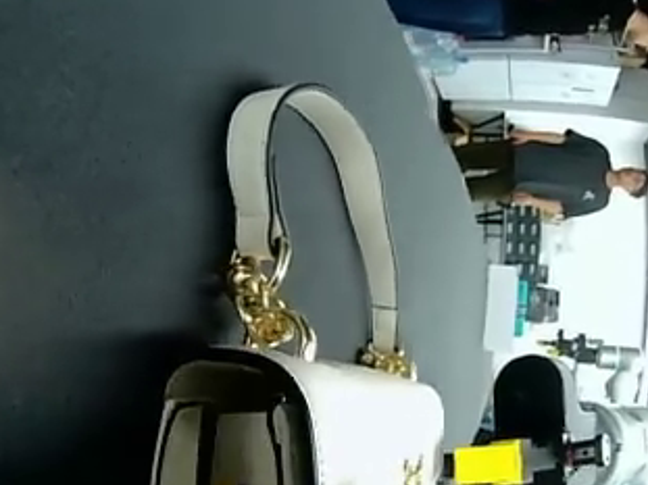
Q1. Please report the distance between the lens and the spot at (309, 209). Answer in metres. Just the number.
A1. 0.204

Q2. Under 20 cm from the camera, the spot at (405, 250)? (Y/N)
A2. N

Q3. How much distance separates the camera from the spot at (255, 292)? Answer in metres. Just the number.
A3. 0.141

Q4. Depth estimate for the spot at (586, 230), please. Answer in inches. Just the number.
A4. 204.0

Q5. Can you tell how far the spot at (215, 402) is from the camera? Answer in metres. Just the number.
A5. 0.102

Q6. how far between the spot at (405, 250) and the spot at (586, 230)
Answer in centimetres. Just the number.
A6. 590.5

